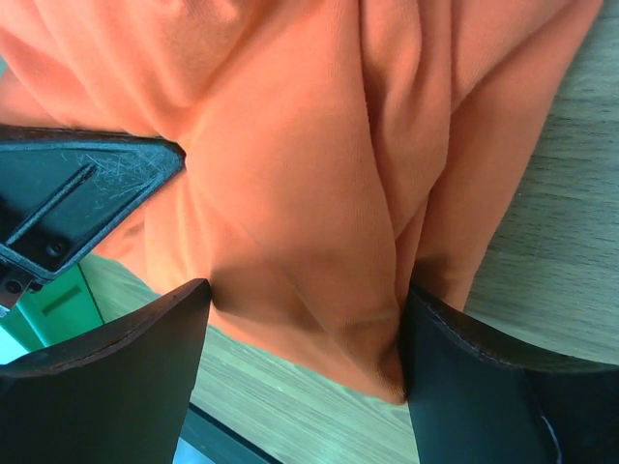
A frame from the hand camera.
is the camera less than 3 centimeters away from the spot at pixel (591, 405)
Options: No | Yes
No

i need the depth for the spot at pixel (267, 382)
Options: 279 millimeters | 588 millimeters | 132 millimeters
279 millimeters

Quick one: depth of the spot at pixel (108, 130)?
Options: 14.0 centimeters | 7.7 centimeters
14.0 centimeters

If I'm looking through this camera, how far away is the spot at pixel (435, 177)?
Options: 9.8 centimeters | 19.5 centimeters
9.8 centimeters

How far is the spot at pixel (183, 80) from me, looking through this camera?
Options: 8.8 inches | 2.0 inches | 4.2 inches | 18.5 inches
4.2 inches

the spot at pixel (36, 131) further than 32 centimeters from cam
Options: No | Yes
No

